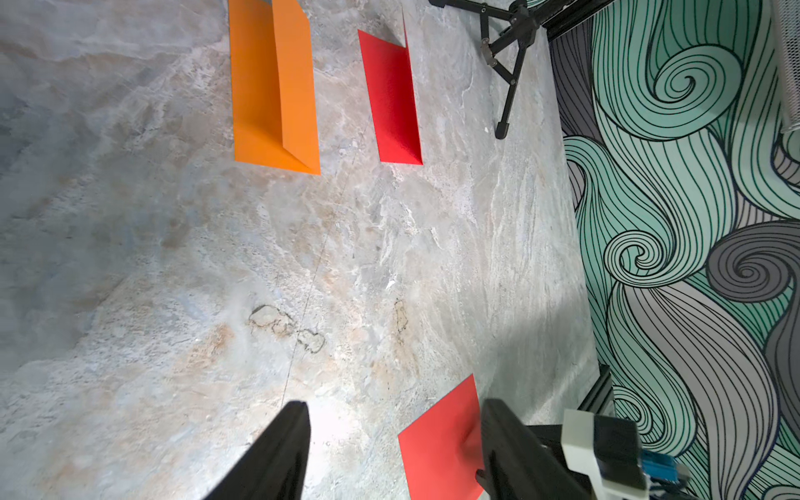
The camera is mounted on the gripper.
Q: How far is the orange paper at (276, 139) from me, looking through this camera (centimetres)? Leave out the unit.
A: 20.7
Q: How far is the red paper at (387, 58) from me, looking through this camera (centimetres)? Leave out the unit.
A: 28.8
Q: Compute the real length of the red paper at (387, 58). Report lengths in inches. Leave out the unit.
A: 4.7
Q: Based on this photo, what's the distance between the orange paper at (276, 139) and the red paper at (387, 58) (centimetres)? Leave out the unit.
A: 15.8
